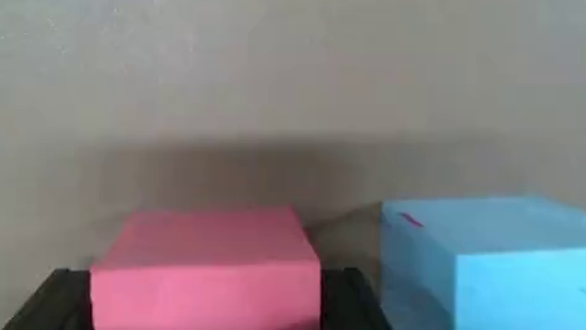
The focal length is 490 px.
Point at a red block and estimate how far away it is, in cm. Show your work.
Position in the image: (207, 299)
Opposite edges: (94, 318), (318, 316)
Size in pixels = √((318 − 94)² + (318 − 316)²) = 224 px
Real size ≈ 5.4 cm
Depth = focal length × real size ÷ size in pixels = 490 × 5.4 ÷ 224 = 11.8 cm
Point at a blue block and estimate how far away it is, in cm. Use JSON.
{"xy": [507, 284], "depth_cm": 12.9}
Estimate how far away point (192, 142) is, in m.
0.179
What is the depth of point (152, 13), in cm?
17.4
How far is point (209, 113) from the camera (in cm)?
17.9
